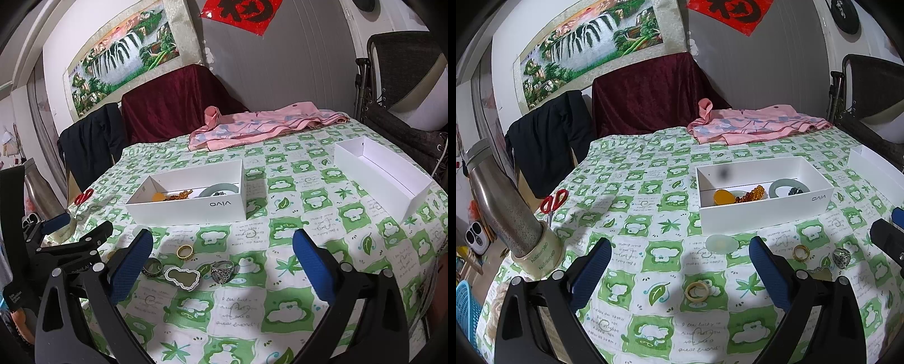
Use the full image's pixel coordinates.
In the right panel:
What's the distance to the pale oval stone at x=719, y=244 from the camera position? [cm] No need to be exact.
19 cm.
How far back from the lens is the orange stone at x=724, y=196? [cm] No need to be exact.
23 cm.
Need depth of the pink cloth at x=755, y=124 from the camera. [cm] No need to be exact.
47 cm.
What is the real-world size of the pale oval stone at x=719, y=244 at its longest? [cm] No need to be exact.
4 cm.
